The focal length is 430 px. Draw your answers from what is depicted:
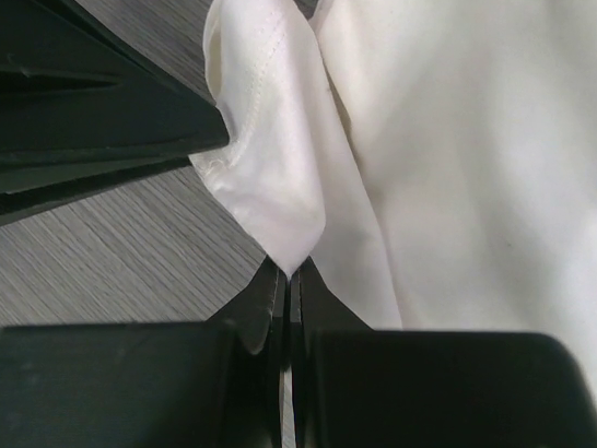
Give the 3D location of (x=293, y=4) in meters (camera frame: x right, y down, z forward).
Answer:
(-0.002, -0.069, 0.132)

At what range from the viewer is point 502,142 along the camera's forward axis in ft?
0.44

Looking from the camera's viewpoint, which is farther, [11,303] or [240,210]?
[11,303]

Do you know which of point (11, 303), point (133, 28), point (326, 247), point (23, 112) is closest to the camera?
point (23, 112)

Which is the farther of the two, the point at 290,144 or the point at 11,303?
the point at 11,303

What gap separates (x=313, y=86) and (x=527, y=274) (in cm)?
8.9

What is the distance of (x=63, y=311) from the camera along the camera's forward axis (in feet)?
0.71

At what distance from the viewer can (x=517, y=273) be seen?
0.13 metres

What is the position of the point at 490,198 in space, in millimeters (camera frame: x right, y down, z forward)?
(61, -8, 136)

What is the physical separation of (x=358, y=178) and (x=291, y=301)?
5.6cm

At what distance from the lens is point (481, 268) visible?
13.9cm

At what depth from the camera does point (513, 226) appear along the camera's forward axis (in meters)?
0.13

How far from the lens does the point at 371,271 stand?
146 millimetres

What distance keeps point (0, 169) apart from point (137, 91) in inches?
1.78

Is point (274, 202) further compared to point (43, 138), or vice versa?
point (274, 202)

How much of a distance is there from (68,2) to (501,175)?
0.436ft

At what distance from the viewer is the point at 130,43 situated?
0.19 m

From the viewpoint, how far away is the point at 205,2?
0.582ft

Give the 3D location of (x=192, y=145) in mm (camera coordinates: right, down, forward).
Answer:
(-32, -24, 129)

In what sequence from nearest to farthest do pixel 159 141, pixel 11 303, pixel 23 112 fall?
pixel 23 112
pixel 159 141
pixel 11 303

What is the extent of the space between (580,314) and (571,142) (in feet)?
0.17

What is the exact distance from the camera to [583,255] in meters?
0.13
